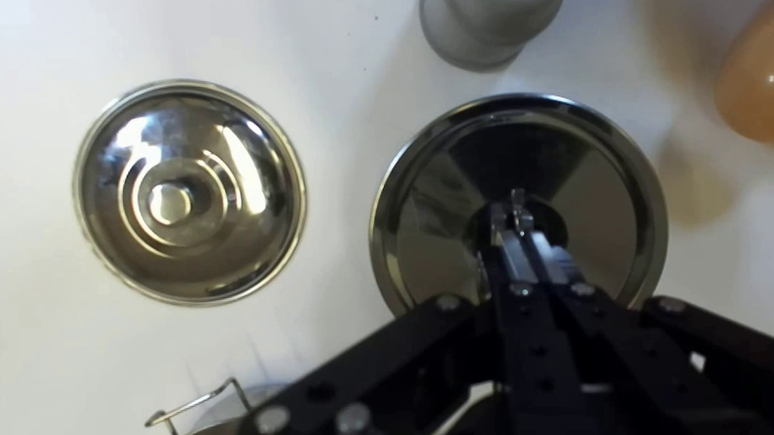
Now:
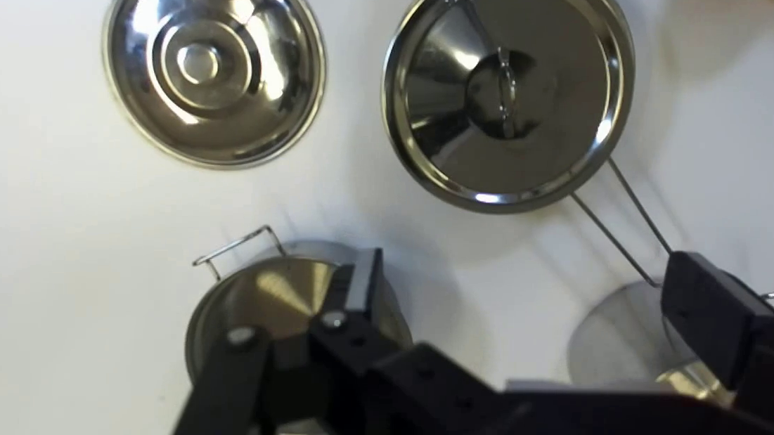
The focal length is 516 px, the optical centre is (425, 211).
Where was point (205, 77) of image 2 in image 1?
[177, 217]
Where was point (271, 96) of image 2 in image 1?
[248, 230]
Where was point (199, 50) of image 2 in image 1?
[171, 191]
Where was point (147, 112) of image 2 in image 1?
[115, 245]
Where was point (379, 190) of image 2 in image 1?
[361, 330]
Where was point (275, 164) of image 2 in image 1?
[250, 301]
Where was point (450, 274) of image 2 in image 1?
hidden
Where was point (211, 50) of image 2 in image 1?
[184, 189]
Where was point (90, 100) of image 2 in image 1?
[56, 232]
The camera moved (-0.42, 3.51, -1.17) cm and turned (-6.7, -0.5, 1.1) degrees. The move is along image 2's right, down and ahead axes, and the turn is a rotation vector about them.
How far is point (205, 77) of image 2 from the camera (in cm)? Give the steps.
In image 1: (177, 217)
Lens distortion: small
Corrected for the turn = (177, 217) rotated by (6.7, 0.5, -1.1) degrees = (181, 161)
Disparity in y = 161 - 77 = 84 px
Pixels from centre = 161 - 211 = -50 px
Depth = (focal length × move down - pixels from centre × move ahead) / disparity = (516 × 3.51 - (-50) × (-1.17)) / 84 = (1811.16 - 58.5) / 84 = 1752.66 / 84 = 20.9 cm
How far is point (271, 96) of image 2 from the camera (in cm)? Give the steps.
In image 1: (248, 230)
Lens distortion: small
Corrected for the turn = (248, 230) rotated by (6.7, 0.5, -1.1) degrees = (252, 173)
Disparity in y = 173 - 96 = 77 px
Pixels from centre = 173 - 211 = -38 px
Depth = (focal length × move down - pixels from centre × move ahead) / disparity = (516 × 3.51 - (-38) × (-1.17)) / 77 = (1811.16 - 44.46) / 77 = 1766.7 / 77 = 22.9 cm
